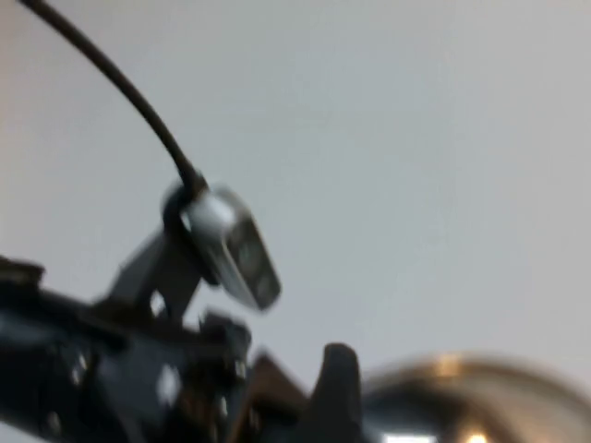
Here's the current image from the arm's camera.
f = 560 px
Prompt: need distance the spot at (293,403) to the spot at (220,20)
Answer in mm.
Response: The distance is about 492 mm.

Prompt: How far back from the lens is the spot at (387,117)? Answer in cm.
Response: Approximately 51.4 cm.

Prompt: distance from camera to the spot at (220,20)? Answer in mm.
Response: The depth is 594 mm.

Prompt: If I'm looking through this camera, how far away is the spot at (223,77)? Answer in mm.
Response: The spot at (223,77) sits about 589 mm away.

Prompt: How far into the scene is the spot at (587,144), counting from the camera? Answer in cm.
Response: Somewhere near 43.7 cm.

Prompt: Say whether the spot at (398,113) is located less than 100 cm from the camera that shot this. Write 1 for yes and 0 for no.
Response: 1

